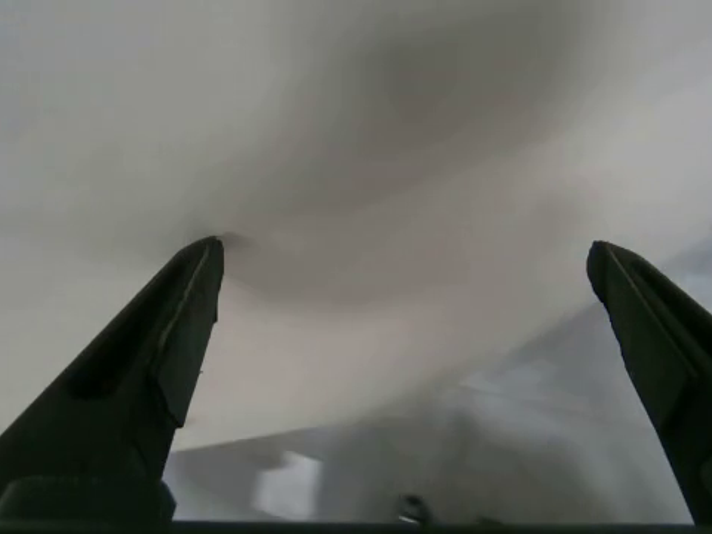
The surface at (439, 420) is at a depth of 673 mm.
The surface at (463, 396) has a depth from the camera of 666 mm.
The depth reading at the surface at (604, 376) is 587 mm.
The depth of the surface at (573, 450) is 588 mm.
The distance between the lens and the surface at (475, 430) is 647 mm.
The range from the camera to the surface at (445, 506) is 645 mm.
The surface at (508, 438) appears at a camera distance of 626 mm.
